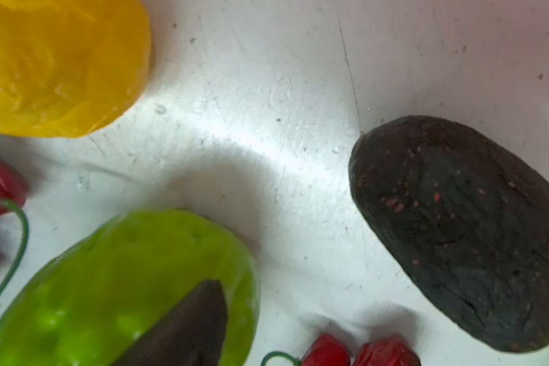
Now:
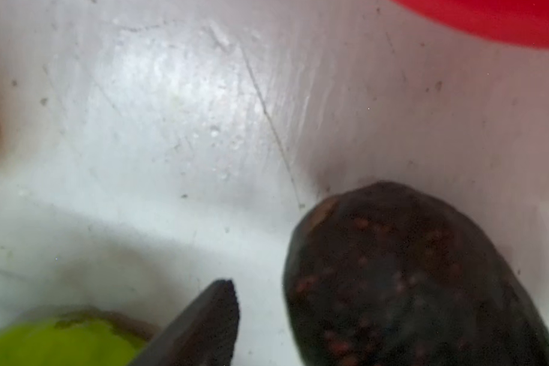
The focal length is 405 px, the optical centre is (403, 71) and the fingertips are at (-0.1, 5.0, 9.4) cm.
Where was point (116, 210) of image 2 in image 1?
[226, 128]
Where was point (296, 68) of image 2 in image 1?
[371, 29]
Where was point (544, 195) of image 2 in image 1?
[529, 135]
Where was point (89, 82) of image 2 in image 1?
[227, 29]
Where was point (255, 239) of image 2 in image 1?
[324, 156]
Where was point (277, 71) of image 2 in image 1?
[358, 31]
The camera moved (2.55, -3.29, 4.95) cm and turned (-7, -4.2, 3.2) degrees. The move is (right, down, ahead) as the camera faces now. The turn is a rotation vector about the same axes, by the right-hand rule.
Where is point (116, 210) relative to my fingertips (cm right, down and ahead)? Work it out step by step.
Match in image 1: (226, 128)
Lens distortion: small
With the camera's turn undone = (226, 128) rotated by (7, 4.2, -3.2) degrees = (264, 86)
Shift in x = 264 − 116 = 148 px
Pixels from centre = 264 − 403 = -139 px
Depth = (focal length × move right − pixels from centre × move ahead) / shift = (405 × 2.55 − (-139) × 4.95) / 148 = (1032.75 − (-688.05)) / 148 = 1720.8 / 148 = 11.6 cm
Right of the camera ≈ -8.2 cm
Down from the camera ≈ 3.7 cm
From the fingertips = (right, down, depth) − fingertips = (-8.2, 3.7, 11.6) − (-0.1, 5.0, 9.4) = (-8.1, -1.3, 2.2) cm
Would the fingertips close on that exact spot? no
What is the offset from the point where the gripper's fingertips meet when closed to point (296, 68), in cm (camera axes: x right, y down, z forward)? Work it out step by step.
Match in image 1: (371, 29)
Lens distortion: small
With the camera's turn undone = (371, 29) rotated by (7, 4.2, -3.2) degrees = (397, -21)
Shift in x = 397 − 296 = 101 px
Pixels from centre = 397 − 403 = -6 px
Depth = (focal length × move right − pixels from centre × move ahead) / shift = (405 × 2.55 − (-6) × 4.95) / 101 = (1032.75 − (-29.7)) / 101 = 1062.45 / 101 = 10.5 cm
Right of the camera = (x − centre x) × depth / focal length = (296 − 403) × 10.5 / 405 = -2.8 cm
Down from the camera = (y − centre y) × depth / focal length = (68 − 71) × 10.5 / 405 = -0.1 cm
From the fingertips = (right, down, depth) − fingertips = (-2.8, -0.1, 10.5) − (-0.1, 5.0, 9.4) = (-2.7, -5.1, 1.1) cm
Would the fingertips close on that exact spot? no
